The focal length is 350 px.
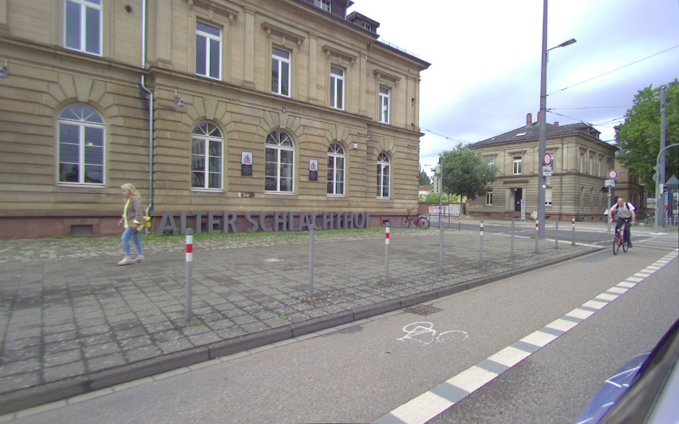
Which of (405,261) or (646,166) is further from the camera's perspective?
(646,166)

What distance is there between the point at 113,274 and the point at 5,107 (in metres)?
8.25

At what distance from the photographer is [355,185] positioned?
740 inches

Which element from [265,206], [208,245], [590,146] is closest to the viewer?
[208,245]

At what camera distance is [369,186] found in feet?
65.9

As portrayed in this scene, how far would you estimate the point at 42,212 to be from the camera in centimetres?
1114

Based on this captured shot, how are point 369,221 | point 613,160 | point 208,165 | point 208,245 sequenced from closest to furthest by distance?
point 208,245 < point 208,165 < point 369,221 < point 613,160

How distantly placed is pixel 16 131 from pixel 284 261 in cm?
959

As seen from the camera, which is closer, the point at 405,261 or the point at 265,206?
the point at 405,261

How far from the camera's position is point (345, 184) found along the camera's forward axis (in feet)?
61.4

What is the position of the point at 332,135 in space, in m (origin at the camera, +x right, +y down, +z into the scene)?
(-0.14, -3.55, 17.77)

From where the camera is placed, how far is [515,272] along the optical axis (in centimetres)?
805

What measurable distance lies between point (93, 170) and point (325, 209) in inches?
381

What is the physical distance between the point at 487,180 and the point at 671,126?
19.9m

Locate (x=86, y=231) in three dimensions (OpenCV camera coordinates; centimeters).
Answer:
(-849, 78, 1202)

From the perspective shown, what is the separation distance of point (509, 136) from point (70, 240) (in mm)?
47969

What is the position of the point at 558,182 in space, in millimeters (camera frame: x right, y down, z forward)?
(25927, -2806, 40713)

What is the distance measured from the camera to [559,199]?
40.6 m

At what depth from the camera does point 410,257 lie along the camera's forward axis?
9578mm

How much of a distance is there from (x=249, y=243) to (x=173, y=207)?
12.9 ft

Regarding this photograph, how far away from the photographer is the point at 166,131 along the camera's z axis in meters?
13.0

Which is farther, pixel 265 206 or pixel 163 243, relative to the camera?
pixel 265 206

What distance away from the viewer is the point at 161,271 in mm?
6946
